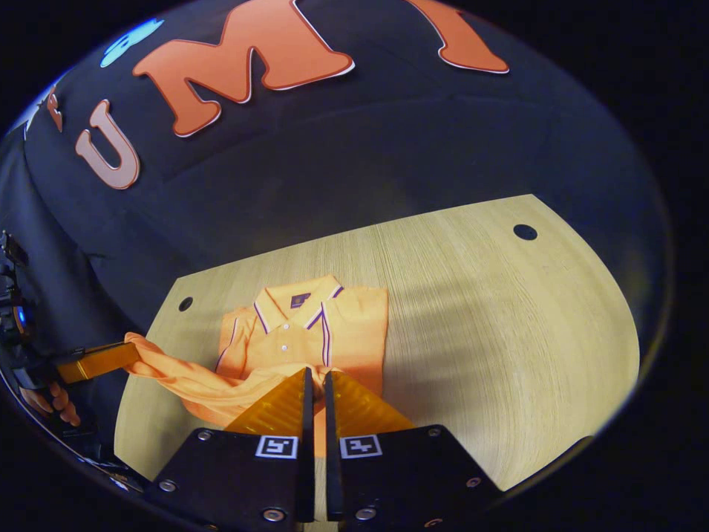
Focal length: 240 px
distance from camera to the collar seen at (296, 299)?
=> Roughly 16.0 inches.
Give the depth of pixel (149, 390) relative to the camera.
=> The depth is 11.4 inches.
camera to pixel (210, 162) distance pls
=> That's 14.2 inches.
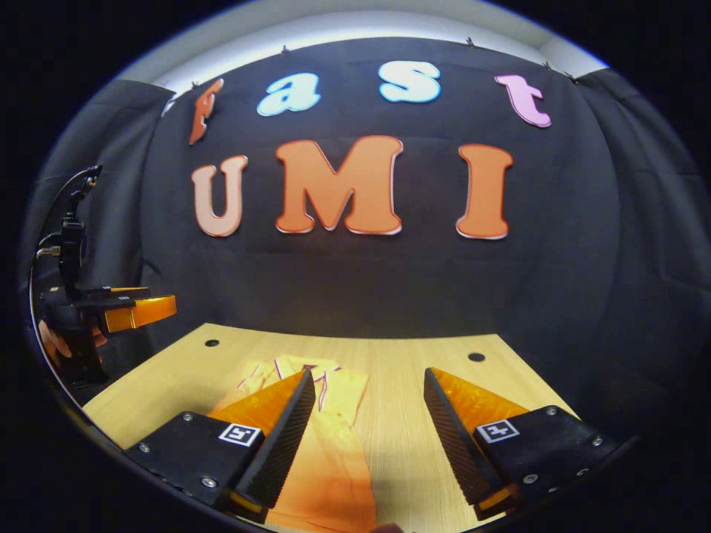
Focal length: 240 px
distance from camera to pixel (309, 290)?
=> Roughly 27.6 inches.
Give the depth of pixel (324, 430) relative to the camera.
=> The depth is 12.7 inches.
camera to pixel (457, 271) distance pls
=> That's 24.8 inches.
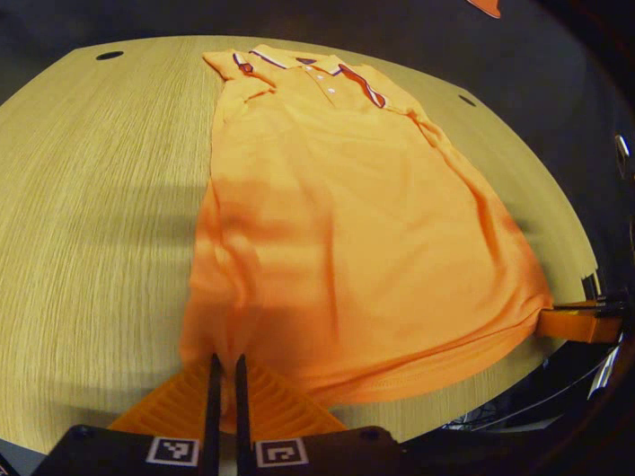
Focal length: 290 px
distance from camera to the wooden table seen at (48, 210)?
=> Roughly 5.6 inches.
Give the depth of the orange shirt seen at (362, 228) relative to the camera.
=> The depth is 8.5 inches.
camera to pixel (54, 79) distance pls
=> That's 9.7 inches.
